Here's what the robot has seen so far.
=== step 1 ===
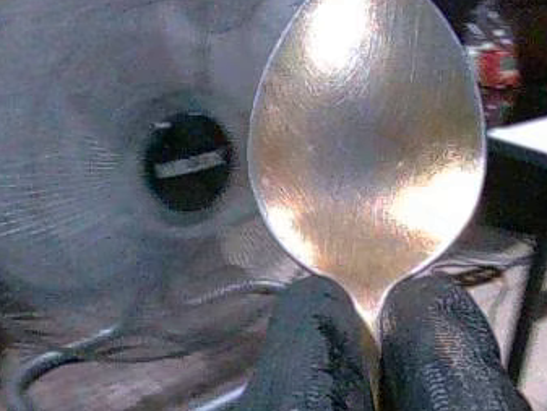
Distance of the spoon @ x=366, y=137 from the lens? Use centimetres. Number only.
11.6
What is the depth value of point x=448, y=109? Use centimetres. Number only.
11.3
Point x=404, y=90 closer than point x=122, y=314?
yes
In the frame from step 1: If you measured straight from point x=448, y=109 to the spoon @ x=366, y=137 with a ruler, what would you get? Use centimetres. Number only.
1.5
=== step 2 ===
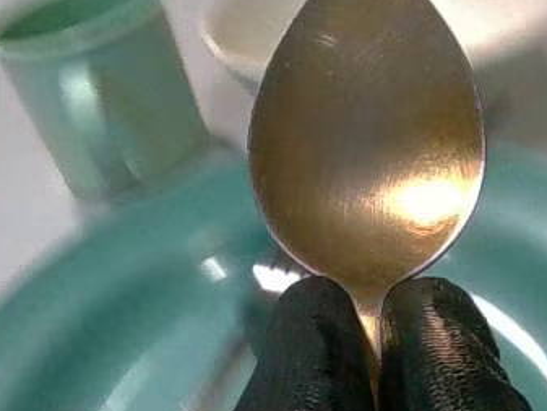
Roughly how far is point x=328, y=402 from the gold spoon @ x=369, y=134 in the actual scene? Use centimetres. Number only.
6.4
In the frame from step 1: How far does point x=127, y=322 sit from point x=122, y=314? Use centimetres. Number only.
1.3
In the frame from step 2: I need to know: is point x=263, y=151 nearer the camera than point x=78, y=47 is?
yes
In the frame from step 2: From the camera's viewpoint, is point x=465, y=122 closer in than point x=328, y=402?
no
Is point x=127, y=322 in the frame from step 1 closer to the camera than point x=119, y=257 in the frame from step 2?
no
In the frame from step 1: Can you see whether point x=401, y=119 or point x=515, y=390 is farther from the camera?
point x=401, y=119
